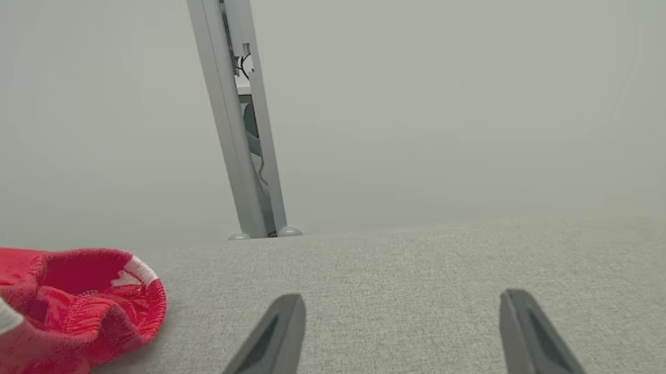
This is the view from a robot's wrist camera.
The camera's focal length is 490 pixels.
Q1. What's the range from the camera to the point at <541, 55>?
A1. 25.8 in, roughly.

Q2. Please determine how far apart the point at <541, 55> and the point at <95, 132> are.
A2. I get 23.7 in.

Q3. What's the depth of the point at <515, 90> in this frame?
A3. Looks like 26.4 in.

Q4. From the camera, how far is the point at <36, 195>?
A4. About 28.9 in.

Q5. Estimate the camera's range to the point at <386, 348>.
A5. It's roughly 10.6 in from the lens.

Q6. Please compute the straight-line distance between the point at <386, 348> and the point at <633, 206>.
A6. approx 24.9 in

